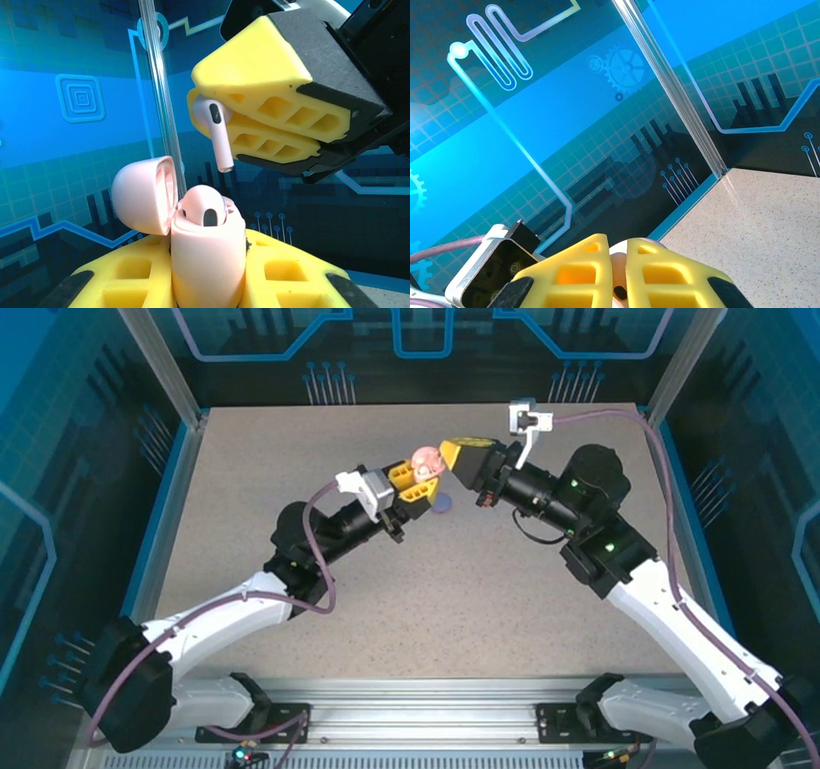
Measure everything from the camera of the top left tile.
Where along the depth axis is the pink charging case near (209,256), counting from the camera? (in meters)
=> 0.059 meters
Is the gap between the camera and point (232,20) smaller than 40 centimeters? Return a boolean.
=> True
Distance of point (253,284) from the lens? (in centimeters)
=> 6.2 centimeters
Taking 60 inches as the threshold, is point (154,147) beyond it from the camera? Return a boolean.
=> False
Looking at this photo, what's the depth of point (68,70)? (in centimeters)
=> 59.3 centimeters
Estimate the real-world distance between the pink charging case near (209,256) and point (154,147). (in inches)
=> 30.6 inches
